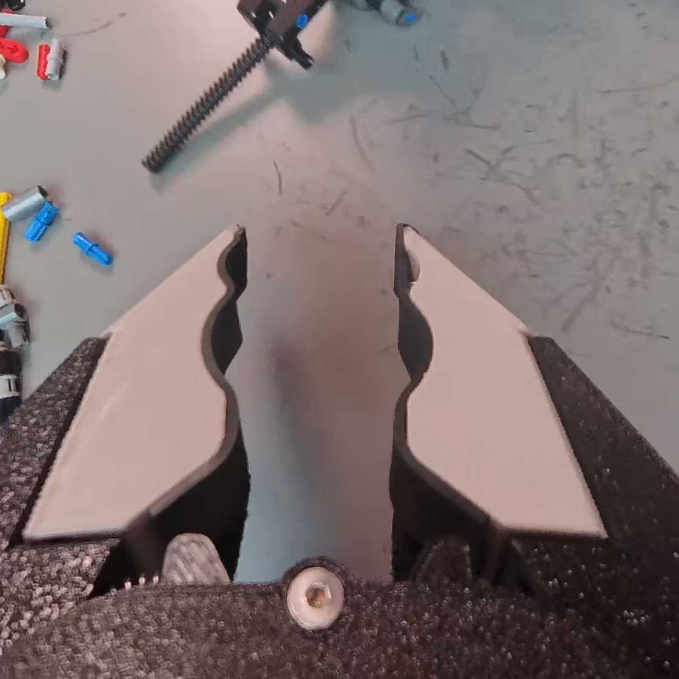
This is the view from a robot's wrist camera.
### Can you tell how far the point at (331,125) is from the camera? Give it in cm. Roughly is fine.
The camera is 18 cm from the point at (331,125).

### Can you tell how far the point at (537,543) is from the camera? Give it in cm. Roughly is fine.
The camera is 7 cm from the point at (537,543).

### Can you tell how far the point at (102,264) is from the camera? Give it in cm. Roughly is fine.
The camera is 18 cm from the point at (102,264).

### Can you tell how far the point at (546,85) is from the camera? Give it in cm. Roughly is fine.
The camera is 17 cm from the point at (546,85).

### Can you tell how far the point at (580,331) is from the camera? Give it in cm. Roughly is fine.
The camera is 16 cm from the point at (580,331).

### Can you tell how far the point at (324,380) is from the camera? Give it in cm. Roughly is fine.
The camera is 16 cm from the point at (324,380).

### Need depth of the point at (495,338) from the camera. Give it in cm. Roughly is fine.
9 cm.

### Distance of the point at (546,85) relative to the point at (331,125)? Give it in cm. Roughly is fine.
Straight line: 8 cm.

